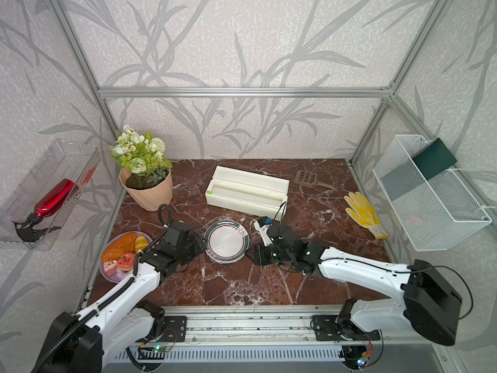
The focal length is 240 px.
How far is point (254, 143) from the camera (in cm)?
120.0
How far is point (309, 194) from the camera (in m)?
1.103
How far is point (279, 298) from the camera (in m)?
0.812
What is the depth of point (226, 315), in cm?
77.9
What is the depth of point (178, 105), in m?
1.031
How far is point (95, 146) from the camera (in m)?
1.011
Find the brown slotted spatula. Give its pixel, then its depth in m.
(307, 178), 1.127 m
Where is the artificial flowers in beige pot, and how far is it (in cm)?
(145, 173), 92.8 cm
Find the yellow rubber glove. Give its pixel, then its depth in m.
(360, 213), 1.017 m
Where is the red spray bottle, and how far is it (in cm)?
(29, 229), 59.8 cm
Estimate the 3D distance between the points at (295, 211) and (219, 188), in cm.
35.4
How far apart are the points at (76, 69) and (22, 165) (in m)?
0.421
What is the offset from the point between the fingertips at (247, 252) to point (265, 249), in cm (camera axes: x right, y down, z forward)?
5.0, -3.3, -8.5
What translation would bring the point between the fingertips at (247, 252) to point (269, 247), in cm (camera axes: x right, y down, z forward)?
6.0, -4.1, -9.3
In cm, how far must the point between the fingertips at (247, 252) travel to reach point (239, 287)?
13.6
